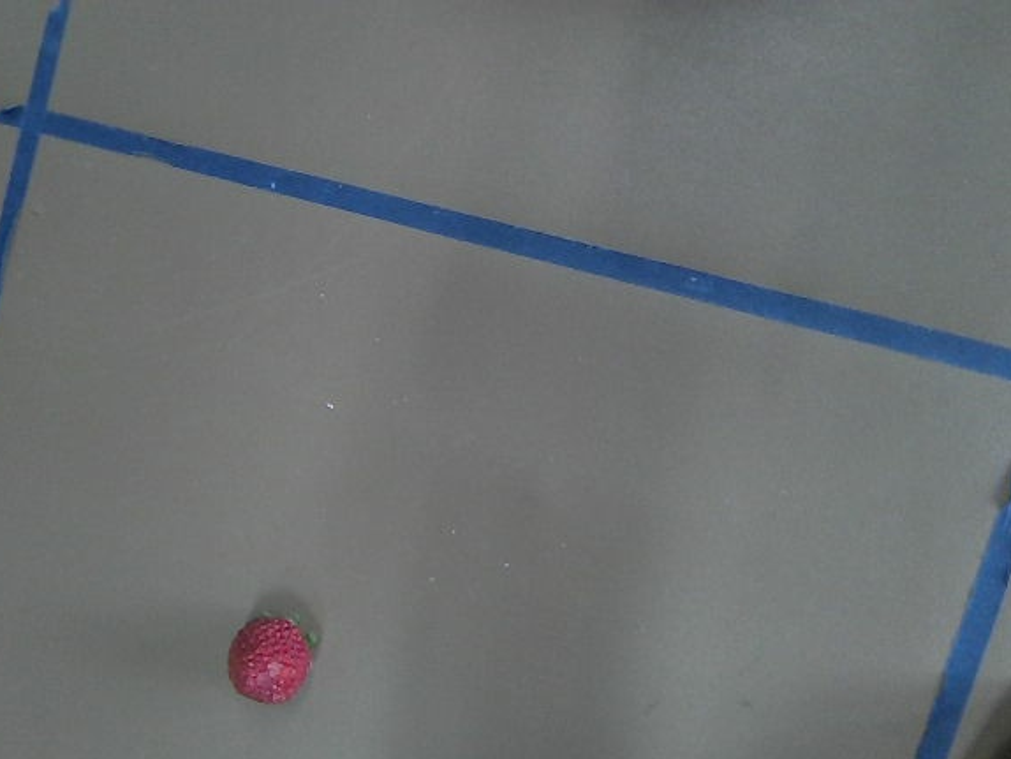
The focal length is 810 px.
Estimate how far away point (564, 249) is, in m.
0.295
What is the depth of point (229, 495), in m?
0.324
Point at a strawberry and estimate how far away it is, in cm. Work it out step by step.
Position in the image: (272, 650)
Opposite edges: (264, 702), (274, 618)
Size in the image = √((274 − 264)² + (702 − 618)²) = 85 px
Physical size ≈ 3.0 cm
Distance from the camera = focal length × physical size / size in the image = 810 × 3.0 / 85 = 28.6 cm
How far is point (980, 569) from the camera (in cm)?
27.1
